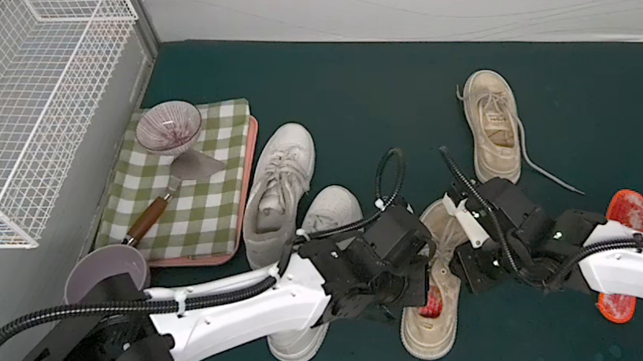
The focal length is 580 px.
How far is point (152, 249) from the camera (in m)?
0.932
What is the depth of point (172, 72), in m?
1.186
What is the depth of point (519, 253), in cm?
66.1
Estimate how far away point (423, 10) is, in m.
1.173
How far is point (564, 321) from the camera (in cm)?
87.0
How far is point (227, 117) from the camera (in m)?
1.099
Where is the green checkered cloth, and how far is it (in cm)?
(204, 216), 97.6 cm
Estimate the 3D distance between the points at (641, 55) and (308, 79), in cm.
70.9
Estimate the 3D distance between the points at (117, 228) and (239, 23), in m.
0.481
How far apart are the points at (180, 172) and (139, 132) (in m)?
0.107
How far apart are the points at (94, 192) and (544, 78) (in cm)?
87.0
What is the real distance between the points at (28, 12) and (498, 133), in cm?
76.4
